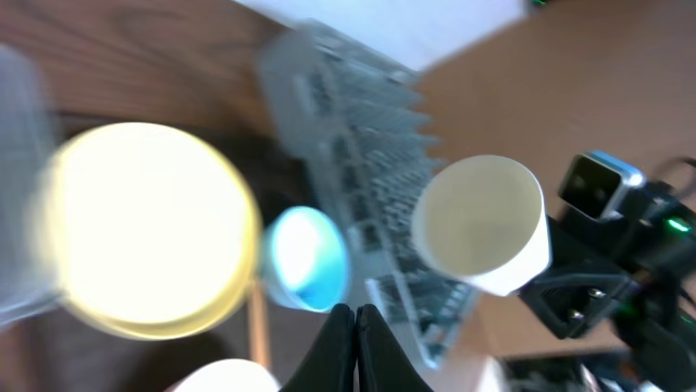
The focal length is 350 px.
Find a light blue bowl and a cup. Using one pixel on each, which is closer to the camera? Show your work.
Light blue bowl: at (306, 268), depth: about 44.4 cm
Cup: at (480, 232), depth: about 20.5 cm
Comparison: 20.5 < 44.4
Closer: cup
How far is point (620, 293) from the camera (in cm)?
23.8
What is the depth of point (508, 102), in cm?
89.0
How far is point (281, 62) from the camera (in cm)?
48.4
